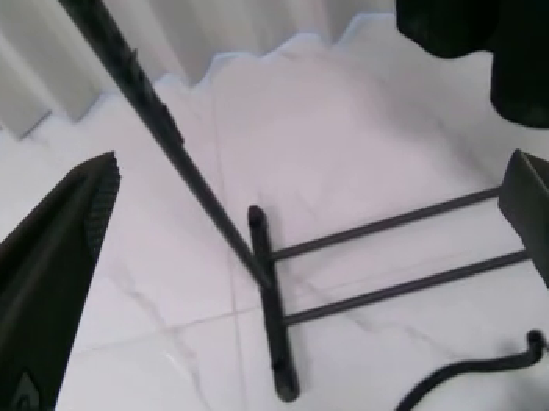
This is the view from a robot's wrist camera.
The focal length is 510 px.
(1) Tell me the distance from the camera to the surface at column 215, row 300.
[a] 40.8 in [b] 27.3 in
Solution: [a]
(2) Camera distance of the surface at column 421, row 192?
[a] 28.5 in [b] 41.5 in [c] 19.6 in [d] 60.4 in
Solution: [b]
(3) How far is the surface at column 424, row 341 from me, looking through this camera?
[a] 35.0 in [b] 77.1 in [c] 52.0 in
Solution: [a]
(4) camera-to-surface at column 247, row 282 minus camera-to-surface at column 272, row 403?
[a] 1.8 in [b] 5.8 in [c] 3.2 in
Solution: [b]
